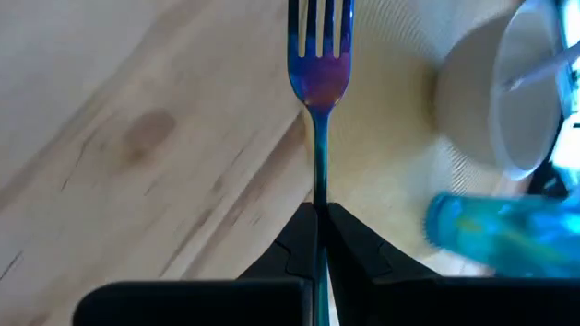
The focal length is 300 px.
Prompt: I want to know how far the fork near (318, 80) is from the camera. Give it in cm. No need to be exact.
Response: It's 10 centimeters away.

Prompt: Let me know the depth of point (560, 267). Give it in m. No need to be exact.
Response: Somewhere near 0.22 meters.

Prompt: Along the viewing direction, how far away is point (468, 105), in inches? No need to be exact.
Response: I'd estimate 9 inches.

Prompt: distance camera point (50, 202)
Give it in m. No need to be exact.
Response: Roughly 0.14 meters.

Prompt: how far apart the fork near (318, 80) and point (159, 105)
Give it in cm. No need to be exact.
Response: Looks like 10 centimeters.

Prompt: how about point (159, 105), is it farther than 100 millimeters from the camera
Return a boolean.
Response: True

